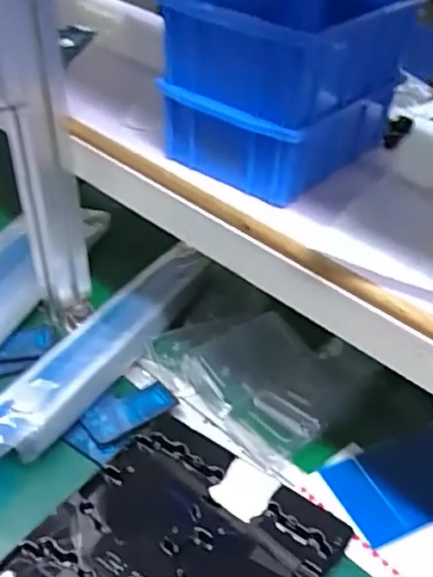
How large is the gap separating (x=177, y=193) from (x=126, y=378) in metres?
0.210

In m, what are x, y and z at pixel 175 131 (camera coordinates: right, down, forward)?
(-0.032, -0.123, 0.480)

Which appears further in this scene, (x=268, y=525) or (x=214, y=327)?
(x=214, y=327)

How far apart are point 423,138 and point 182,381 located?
13.57 inches

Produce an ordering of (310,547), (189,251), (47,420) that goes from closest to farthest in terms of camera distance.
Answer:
(310,547)
(47,420)
(189,251)

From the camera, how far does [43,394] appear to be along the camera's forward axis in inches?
20.94

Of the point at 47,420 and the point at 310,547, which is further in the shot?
the point at 47,420

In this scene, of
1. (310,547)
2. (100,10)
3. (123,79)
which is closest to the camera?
(310,547)

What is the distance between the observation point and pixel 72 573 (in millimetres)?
421

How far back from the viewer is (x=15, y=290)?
0.616 metres

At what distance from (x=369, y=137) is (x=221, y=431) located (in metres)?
0.308

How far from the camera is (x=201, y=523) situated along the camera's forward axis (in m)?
0.460

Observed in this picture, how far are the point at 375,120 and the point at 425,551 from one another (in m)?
0.380

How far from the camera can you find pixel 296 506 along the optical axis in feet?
1.544

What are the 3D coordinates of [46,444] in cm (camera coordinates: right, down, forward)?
(-15.1, 14.0, 50.5)

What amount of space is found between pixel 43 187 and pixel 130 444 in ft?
0.870

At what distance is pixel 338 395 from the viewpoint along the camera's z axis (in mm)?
577

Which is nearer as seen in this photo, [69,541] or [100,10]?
[69,541]

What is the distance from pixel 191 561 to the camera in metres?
0.439

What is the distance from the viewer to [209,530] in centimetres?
45.6

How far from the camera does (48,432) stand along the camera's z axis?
20.03 inches

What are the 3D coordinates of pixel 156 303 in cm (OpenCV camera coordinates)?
(-6.7, 1.9, 64.9)

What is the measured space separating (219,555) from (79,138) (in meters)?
0.380
